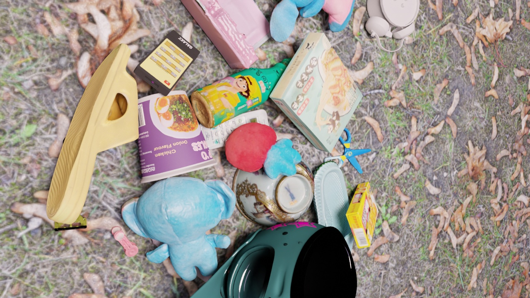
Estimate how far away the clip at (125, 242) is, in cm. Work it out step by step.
Edges: (114, 226), (135, 255)
Physical size across the line of sight ~ 5.8 cm
Apparent size = sqrt((135 - 114)**2 + (255 - 226)**2) = 36 px
Focal length ~ 380 px
Depth = focal length * physical size / apparent size = 380 * 5.8 / 36 = 61.2 cm
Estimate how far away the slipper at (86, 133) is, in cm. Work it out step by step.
Edges: (126, 45), (56, 222)
Physical size across the line of sight ~ 27.6 cm
Apparent size = sqrt((126 - 56)**2 + (222 - 45)**2) = 190 px
Depth = focal length * physical size / apparent size = 380 * 27.6 / 190 = 55.2 cm
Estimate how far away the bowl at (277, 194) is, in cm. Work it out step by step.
Edges: (232, 189), (313, 189)
Physical size across the line of sight ~ 15.0 cm
Apparent size = 313 - 232 = 81 px
Depth = focal length * physical size / apparent size = 380 * 15.0 / 81 = 70.4 cm
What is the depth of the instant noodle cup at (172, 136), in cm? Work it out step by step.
Edges: (158, 93), (178, 175)
Physical size across the line of sight ~ 13.1 cm
Apparent size = sqrt((178 - 158)**2 + (175 - 93)**2) = 84 px
Depth = focal length * physical size / apparent size = 380 * 13.1 / 84 = 59.3 cm
